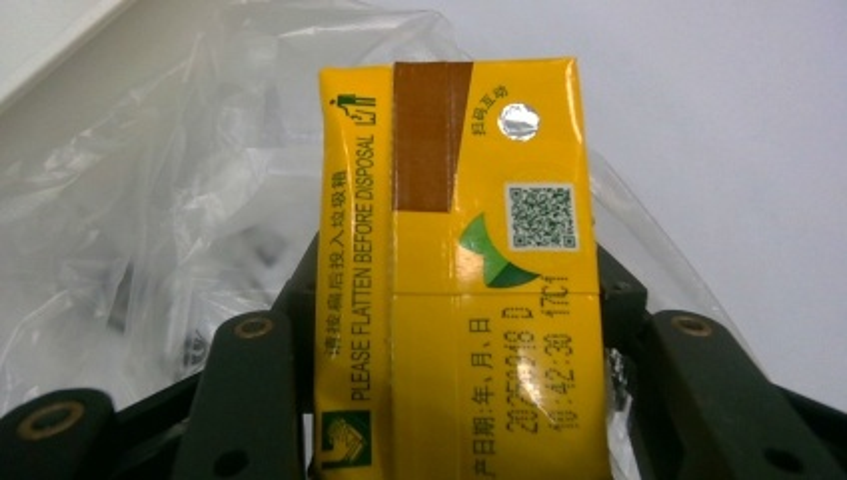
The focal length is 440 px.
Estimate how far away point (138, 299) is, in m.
0.180
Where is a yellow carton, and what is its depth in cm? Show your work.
Location: (460, 345)
Endpoints: (320, 277), (595, 268)
Span in pixels = √((595 - 320)² + (277 - 268)²) = 275 px
Physical span ≈ 4.7 cm
Depth = focal length · physical span / span in pixels = 440 · 4.7 / 275 = 7.5 cm
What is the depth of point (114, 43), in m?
0.142
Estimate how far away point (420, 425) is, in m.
0.067
